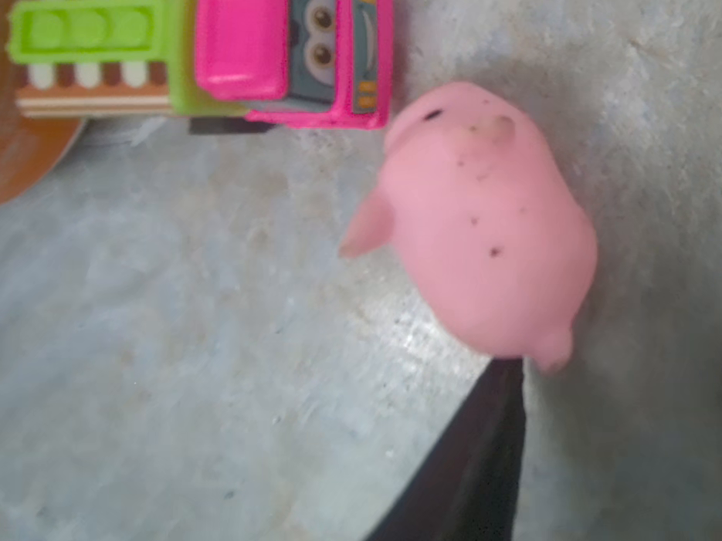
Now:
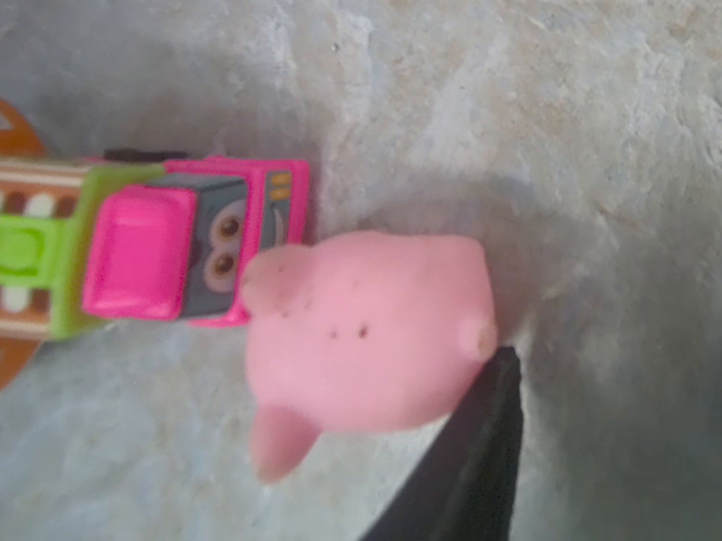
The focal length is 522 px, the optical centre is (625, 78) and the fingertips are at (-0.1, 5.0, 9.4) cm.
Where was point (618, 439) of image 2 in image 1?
[640, 257]
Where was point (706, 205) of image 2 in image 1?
out of view
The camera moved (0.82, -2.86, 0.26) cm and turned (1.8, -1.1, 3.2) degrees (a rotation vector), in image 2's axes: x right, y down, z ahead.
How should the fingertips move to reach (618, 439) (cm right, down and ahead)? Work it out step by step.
Match in image 1: (640, 257)
Lens distortion: small
Without the rotation = (640, 257) rotated by (-1.8, 1.1, -3.2) degrees = (661, 274)
Disparity in y = 274 - 439 = -165 px
Pixels from centre = 274 - 78 = 196 px
Depth = (focal length * move down - pixels from centre * move ahead) / disparity = (522 * (-2.86) - 196 * 0.26) / (-165) = (-1492.92 - 50.96) / (-165) = -1543.88 / (-165) = 9.4 cm
Right of the camera ≈ -0.1 cm
Down from the camera ≈ 6.1 cm
Offset = (right, down, depth) - fingertips = (-0.1, 6.1, 9.4) - (-0.1, 5.0, 9.4) = (0.0, 1.1, 0.0) cm
Would closing now pinch that exact spot? yes
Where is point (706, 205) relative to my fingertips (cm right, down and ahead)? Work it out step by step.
Match in image 1: out of view, so can't triangulate
Estimated depth ≈ 10.2 cm
Right of the camera ≈ 1.6 cm
Down from the camera ≈ 2.3 cm
Offset = (right, down, depth) - fingertips = (1.6, 2.3, 10.2) - (-0.1, 5.0, 9.4) = (1.7, -2.7, 0.8) cm
Would closing now pinch that exact spot? no
